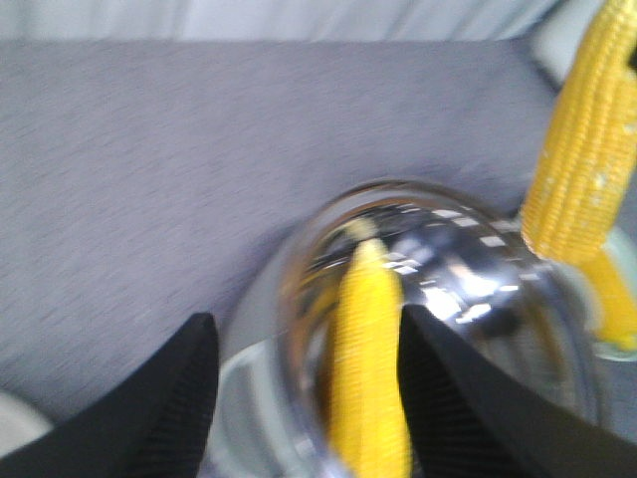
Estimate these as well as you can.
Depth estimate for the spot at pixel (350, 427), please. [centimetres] 30.2cm, roughly.
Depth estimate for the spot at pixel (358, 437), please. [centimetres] 29.7cm, roughly.
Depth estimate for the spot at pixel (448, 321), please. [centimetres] 41.3cm, roughly.
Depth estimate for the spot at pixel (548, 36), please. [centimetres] 74.7cm, roughly.
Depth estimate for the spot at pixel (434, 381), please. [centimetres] 9.4cm, roughly.
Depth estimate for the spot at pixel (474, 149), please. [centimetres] 69.4cm, roughly.
